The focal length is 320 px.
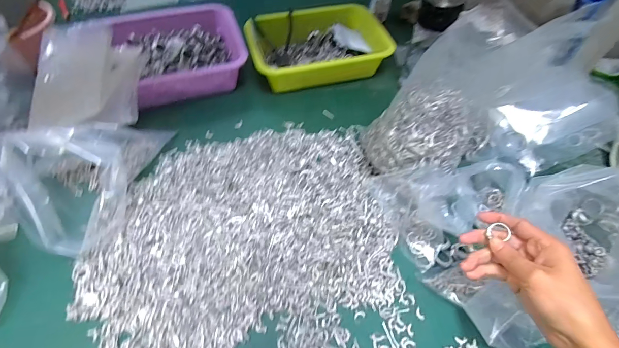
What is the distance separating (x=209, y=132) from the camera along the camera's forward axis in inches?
22.49

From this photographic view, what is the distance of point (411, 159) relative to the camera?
441mm

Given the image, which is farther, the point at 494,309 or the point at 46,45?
the point at 46,45

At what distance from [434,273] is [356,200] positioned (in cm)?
13.8

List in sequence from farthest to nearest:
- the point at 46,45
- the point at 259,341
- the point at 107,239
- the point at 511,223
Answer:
the point at 46,45 → the point at 107,239 → the point at 259,341 → the point at 511,223

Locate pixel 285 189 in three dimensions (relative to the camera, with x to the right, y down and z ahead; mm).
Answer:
(-35, 22, 461)

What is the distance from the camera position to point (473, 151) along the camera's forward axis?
1.799ft

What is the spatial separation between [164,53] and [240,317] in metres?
0.506

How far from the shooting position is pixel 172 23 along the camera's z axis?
0.673m

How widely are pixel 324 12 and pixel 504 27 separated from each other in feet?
1.319

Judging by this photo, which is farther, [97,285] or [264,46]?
[264,46]

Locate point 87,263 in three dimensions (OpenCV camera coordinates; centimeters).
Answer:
(-29.1, 11.6, 41.9)

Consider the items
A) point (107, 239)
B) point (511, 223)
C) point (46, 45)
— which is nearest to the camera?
point (511, 223)

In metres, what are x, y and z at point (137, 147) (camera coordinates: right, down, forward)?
(-0.284, -0.043, 0.526)

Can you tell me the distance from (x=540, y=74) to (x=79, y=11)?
1013 millimetres

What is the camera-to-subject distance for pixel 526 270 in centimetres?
29.5

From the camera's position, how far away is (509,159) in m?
0.561

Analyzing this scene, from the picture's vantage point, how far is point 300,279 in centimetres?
41.2

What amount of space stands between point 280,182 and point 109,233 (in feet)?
0.791

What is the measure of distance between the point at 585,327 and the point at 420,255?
0.196 metres

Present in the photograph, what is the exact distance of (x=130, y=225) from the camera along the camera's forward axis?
43.3 centimetres

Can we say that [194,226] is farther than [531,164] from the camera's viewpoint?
No

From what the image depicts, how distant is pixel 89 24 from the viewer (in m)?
0.555
